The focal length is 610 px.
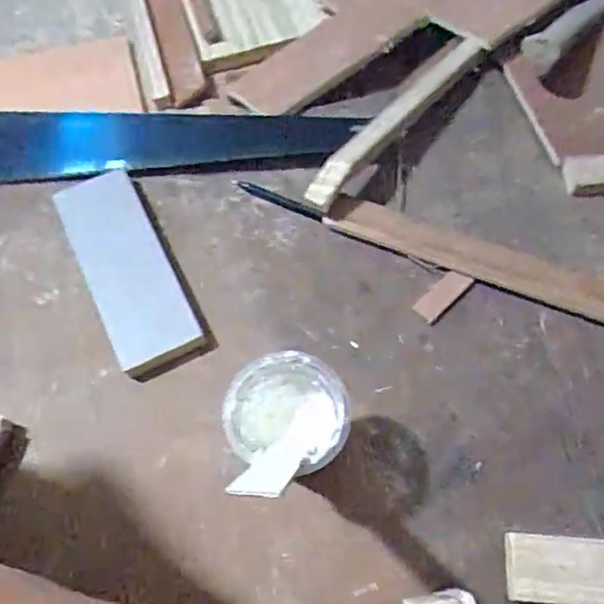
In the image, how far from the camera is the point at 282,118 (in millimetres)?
530

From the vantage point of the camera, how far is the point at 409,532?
410 millimetres

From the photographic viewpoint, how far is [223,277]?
1.594ft

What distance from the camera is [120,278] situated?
18.88 inches

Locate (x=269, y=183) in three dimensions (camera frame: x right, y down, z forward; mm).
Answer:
(-28, -104, 533)

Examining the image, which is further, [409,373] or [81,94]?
[81,94]

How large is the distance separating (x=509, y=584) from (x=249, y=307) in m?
0.263

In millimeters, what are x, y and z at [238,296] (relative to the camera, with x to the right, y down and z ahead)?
(-50, -4, 479)

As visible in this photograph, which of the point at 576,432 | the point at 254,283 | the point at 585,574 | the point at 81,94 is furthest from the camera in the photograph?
the point at 81,94

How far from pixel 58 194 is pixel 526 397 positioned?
0.404 m

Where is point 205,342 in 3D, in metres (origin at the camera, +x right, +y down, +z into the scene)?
(-0.073, 0.030, 0.459)

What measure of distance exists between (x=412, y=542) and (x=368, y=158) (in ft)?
0.944

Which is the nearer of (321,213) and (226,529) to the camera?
(226,529)

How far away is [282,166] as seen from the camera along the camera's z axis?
1.737 ft

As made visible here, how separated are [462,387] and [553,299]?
104 millimetres

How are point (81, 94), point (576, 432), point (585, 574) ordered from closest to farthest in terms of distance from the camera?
1. point (585, 574)
2. point (576, 432)
3. point (81, 94)

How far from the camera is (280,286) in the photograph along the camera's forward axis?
19.01 inches

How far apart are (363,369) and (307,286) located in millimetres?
78

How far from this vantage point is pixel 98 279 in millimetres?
481

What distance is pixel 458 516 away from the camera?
0.412 metres

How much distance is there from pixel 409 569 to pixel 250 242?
271 mm

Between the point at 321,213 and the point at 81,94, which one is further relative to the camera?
the point at 81,94

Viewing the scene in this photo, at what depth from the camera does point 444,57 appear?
537 mm
